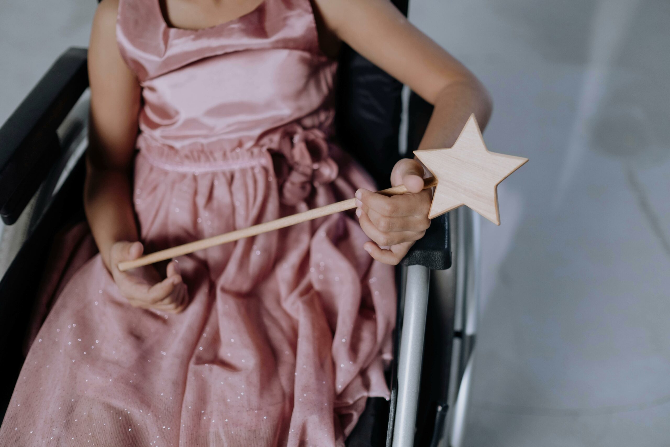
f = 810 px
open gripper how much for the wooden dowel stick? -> roughly 9 millimetres
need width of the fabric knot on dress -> roughly 81 millimetres
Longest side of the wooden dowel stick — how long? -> roughly 320 millimetres
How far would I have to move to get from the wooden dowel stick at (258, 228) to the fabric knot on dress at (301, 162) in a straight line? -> roughly 250 millimetres
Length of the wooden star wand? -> roughly 376 millimetres
